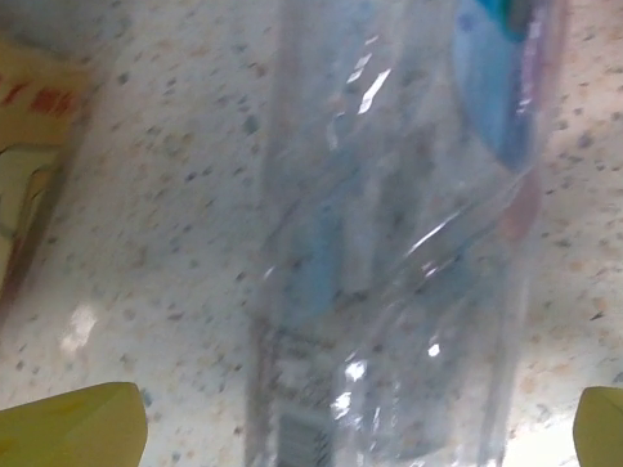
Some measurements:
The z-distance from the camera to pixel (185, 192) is 14 cm.
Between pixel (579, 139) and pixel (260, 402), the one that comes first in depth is pixel (579, 139).
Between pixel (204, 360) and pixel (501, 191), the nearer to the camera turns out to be pixel (501, 191).
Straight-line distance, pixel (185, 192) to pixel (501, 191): 8 cm.
